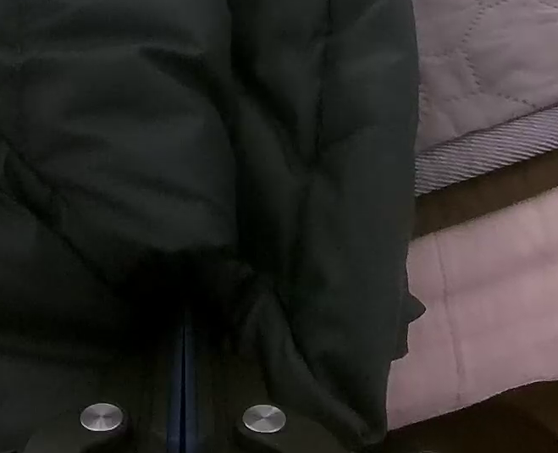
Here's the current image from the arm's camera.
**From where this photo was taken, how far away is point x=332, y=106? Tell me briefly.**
It's about 11.8 centimeters away.

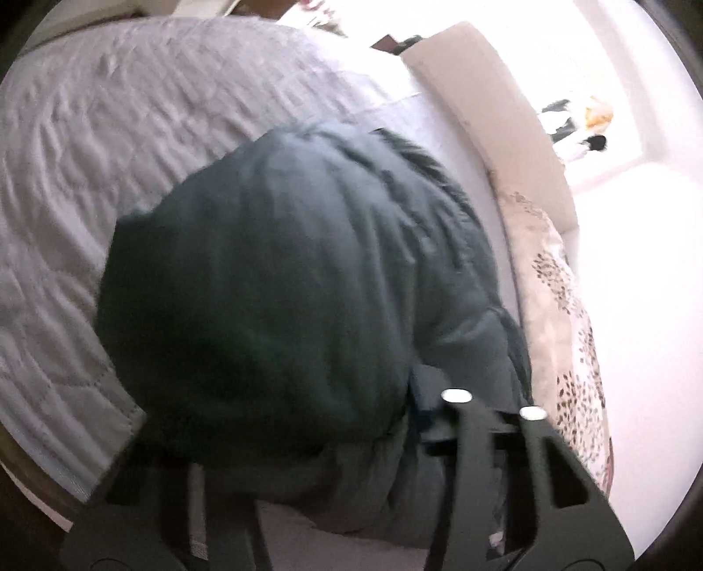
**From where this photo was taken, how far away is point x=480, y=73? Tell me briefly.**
It's about 117.8 centimeters away.

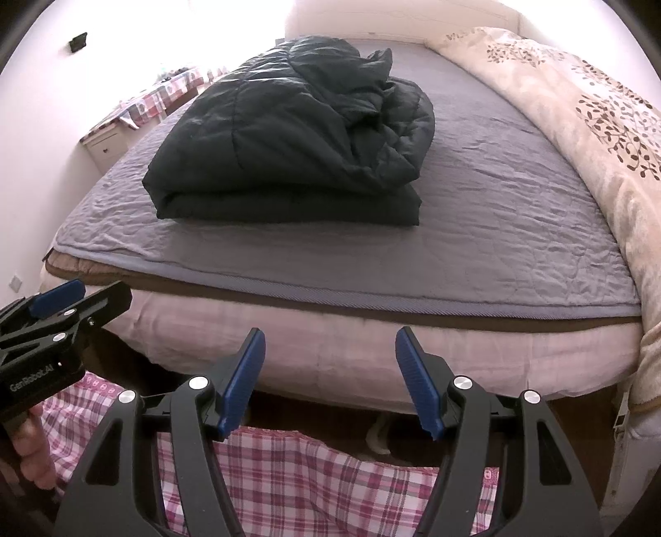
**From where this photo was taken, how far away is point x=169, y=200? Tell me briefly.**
It's about 21.7 centimeters away.

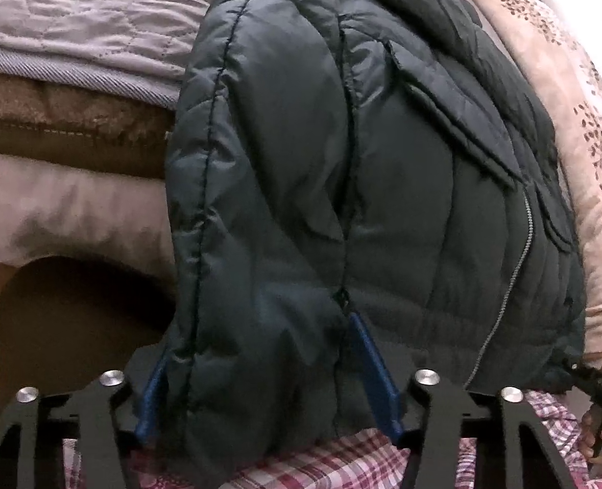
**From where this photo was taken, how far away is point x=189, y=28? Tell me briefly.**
It's about 13.2 centimeters away.

